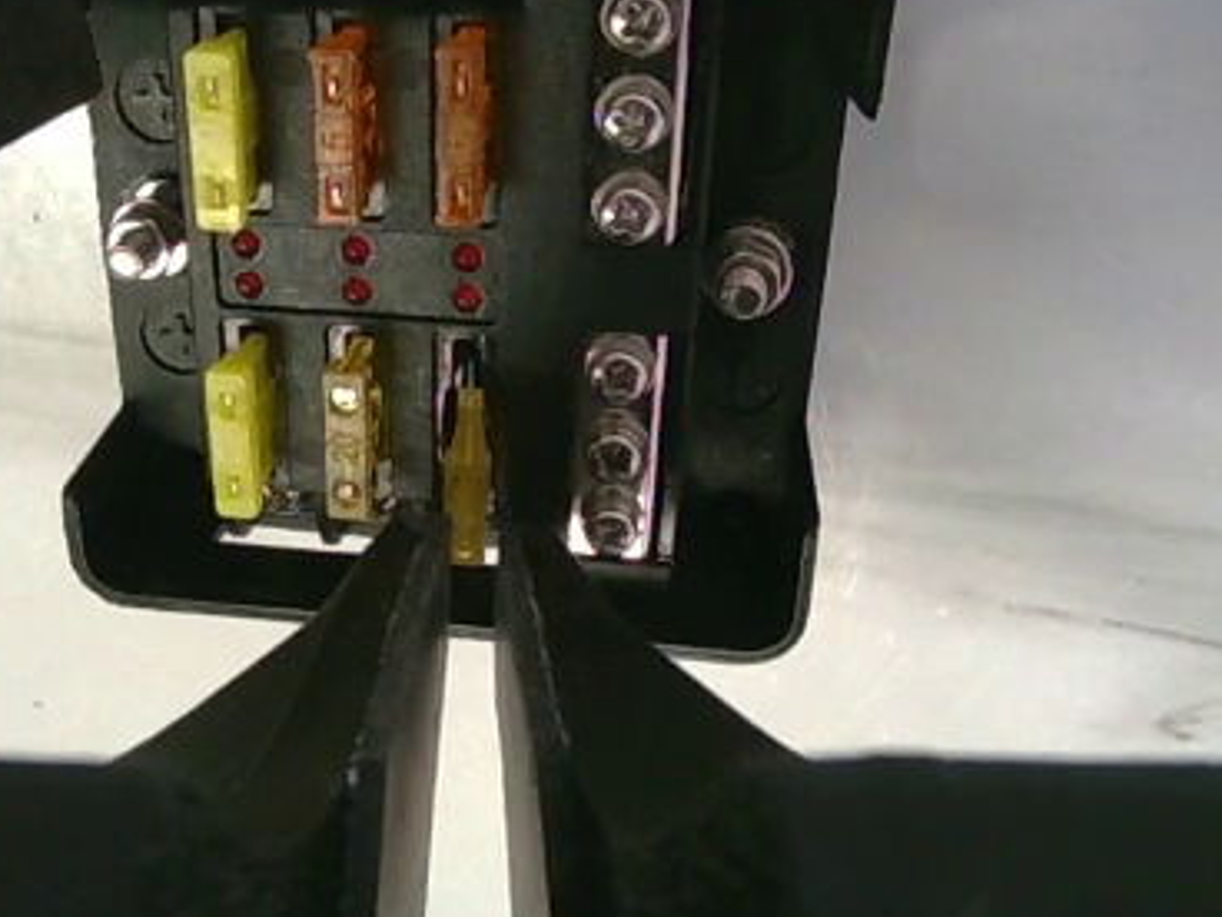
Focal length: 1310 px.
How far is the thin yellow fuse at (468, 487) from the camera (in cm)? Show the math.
Actual size ≈ 2.1 cm
Edges: (468, 383), (468, 563)
Size in pixels = 563 - 383 = 180 px
Depth = focal length * actual size / size in pixels = 1310 * 2.1 / 180 = 15.3 cm
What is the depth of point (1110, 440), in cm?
17.0
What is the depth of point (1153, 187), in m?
0.155
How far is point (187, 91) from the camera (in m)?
0.133
